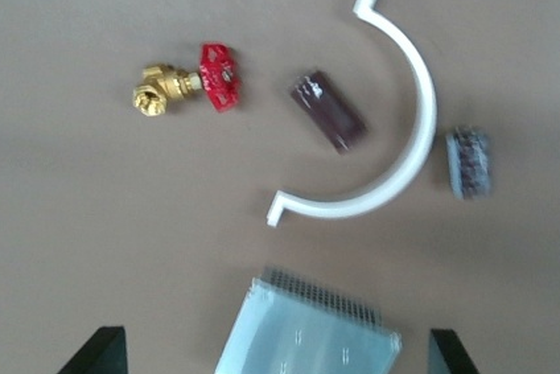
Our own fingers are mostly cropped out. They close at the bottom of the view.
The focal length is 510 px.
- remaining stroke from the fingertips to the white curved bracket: 9.9 in.
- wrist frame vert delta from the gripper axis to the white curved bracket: 0.7 in up.
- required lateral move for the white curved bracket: Right.
